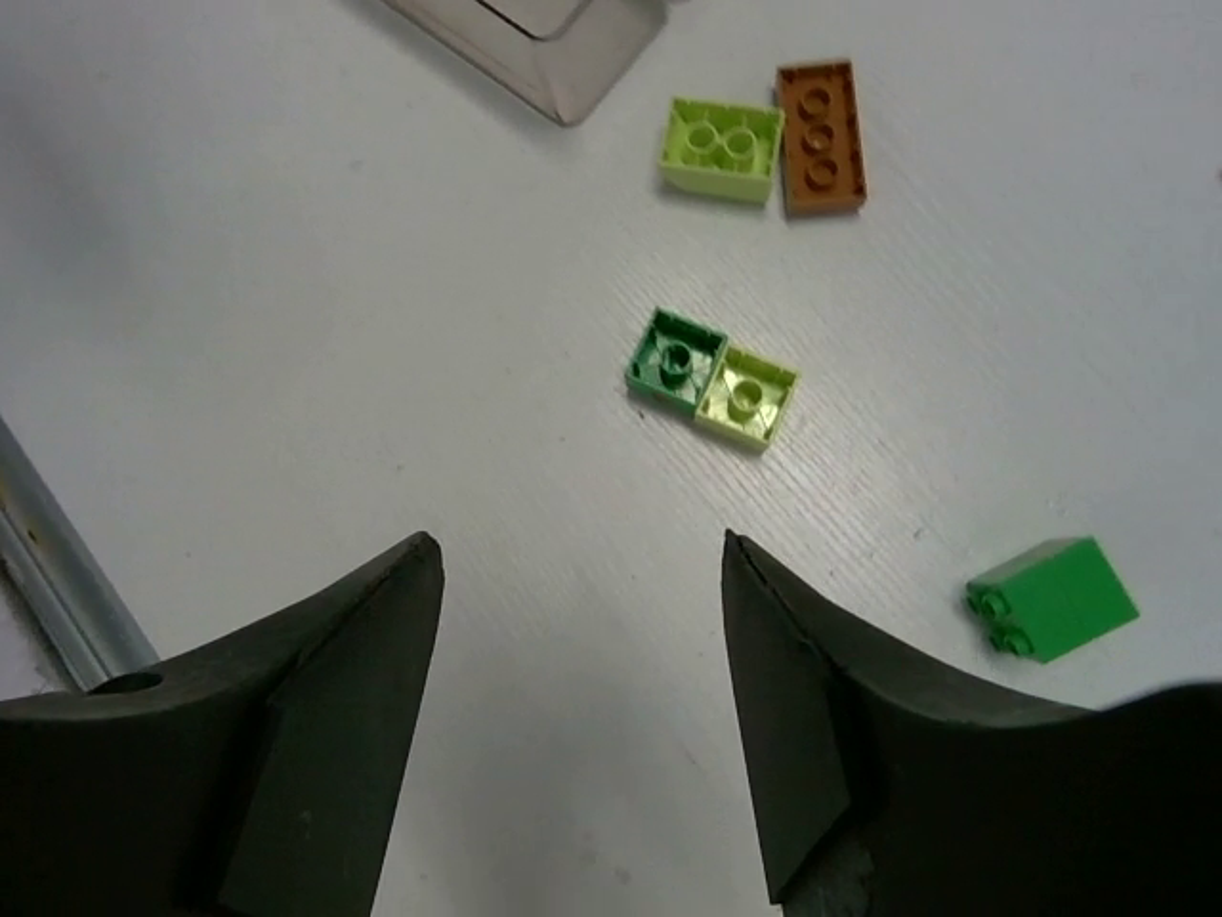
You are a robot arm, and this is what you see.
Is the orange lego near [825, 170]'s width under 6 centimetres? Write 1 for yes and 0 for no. 1
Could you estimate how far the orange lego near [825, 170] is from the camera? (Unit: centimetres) 31.7
